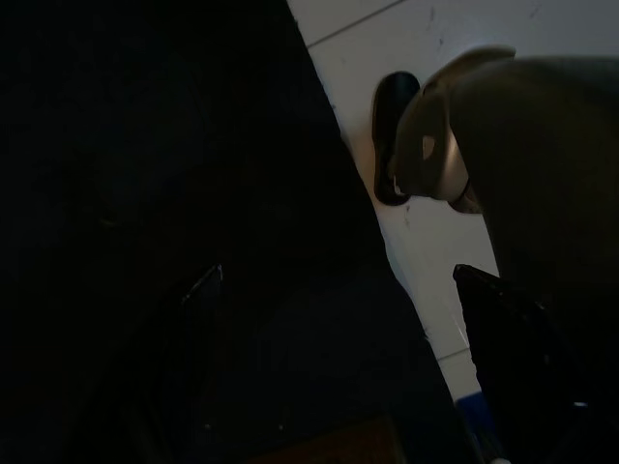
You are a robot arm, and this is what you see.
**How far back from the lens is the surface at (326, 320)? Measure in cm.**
Around 61.0 cm.

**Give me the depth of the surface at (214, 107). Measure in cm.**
About 52.4 cm.

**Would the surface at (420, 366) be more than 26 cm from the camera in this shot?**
yes

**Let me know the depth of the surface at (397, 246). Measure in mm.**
Estimated at 593 mm.

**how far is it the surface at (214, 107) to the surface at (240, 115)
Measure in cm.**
They're about 3.6 cm apart.

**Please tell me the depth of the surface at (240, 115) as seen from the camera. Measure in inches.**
Estimated at 20.8 in.

